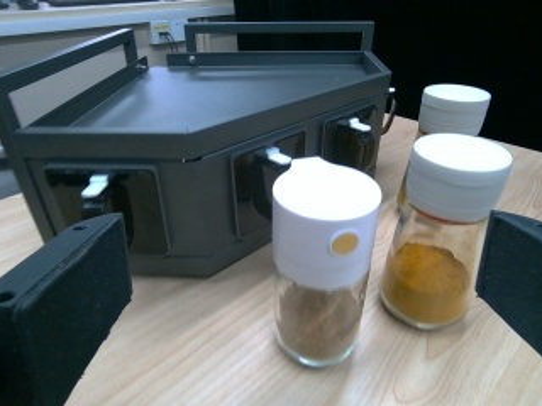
Pixel column 173, row 263 is how far from the camera? (in mm) Just the number.
319
Is it pixel column 434, row 261 or pixel column 508, row 298 that's closer to the camera?
pixel column 508, row 298
What is the distance between the camera and pixel column 105, row 168? (in mm) Just the number.
265
Is pixel column 500, row 378 farther from the camera than pixel column 205, row 266, or is it the other way around?
pixel column 205, row 266
